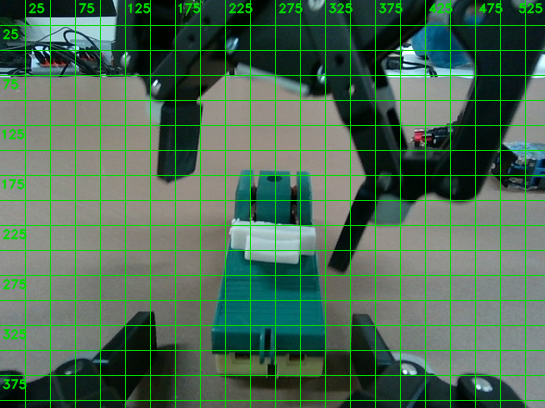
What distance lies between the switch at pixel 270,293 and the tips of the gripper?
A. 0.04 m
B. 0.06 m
A. 0.04 m
